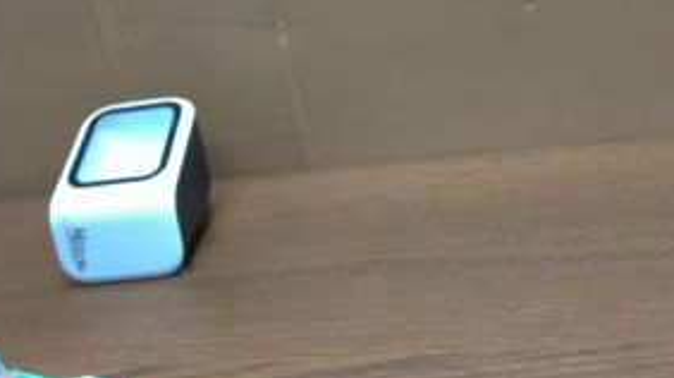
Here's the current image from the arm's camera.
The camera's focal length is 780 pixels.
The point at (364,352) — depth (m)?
Roughly 0.419m.
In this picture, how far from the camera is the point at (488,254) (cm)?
Roughly 48.5cm.
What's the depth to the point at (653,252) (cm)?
Roughly 45.4cm.
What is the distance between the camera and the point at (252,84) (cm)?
Roughly 63.7cm.
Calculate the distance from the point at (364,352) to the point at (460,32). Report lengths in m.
Roughly 0.279m.
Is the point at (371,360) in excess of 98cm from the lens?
No.
